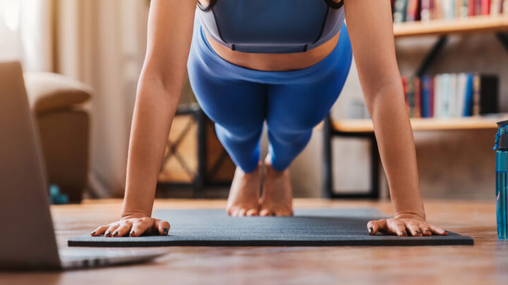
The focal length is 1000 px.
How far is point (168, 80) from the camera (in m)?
1.562
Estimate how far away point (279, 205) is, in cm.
230.6
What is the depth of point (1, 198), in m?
1.169
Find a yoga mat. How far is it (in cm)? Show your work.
Pixel: (270, 231)
Edges: (69, 239), (472, 239)
Size in pixels = 472 - 69 = 403 px
Real size ≈ 65.8 cm
Depth = focal length · real size / size in pixels = 1000 · 65.8 / 403 = 163.3 cm
